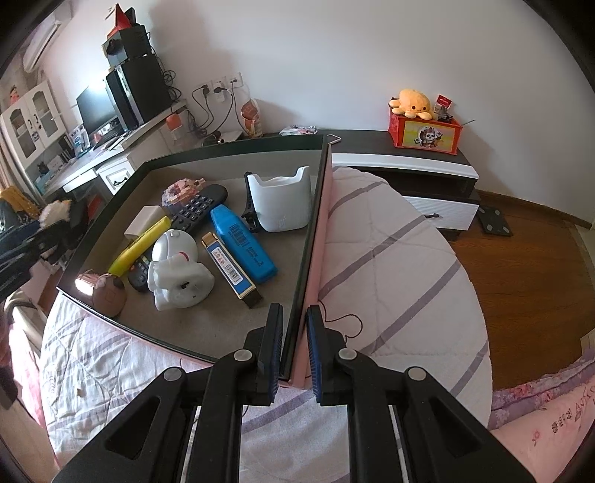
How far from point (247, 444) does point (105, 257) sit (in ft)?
0.886

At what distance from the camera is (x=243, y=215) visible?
0.206 metres

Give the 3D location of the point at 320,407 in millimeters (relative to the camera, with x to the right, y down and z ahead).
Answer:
(17, 96, 120)

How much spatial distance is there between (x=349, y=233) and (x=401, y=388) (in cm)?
15.4

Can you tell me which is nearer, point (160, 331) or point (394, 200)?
point (160, 331)

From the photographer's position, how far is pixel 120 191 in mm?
246

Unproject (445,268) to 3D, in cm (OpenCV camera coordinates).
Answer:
(13.0, 1.1, 16.3)

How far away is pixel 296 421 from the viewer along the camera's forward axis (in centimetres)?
11.6

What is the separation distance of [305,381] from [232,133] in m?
1.282

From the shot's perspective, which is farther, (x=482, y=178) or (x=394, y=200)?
(x=482, y=178)

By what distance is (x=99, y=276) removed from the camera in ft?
0.542

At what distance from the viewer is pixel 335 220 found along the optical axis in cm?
21.3

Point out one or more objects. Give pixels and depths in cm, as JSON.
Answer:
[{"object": "quilted bed cover", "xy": [391, 260], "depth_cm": 17.7}]

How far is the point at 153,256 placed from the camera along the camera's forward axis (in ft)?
0.570

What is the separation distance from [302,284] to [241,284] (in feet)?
0.202

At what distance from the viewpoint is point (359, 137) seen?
95.4 cm

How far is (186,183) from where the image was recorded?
26.3 cm

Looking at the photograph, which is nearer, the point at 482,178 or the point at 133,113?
the point at 133,113
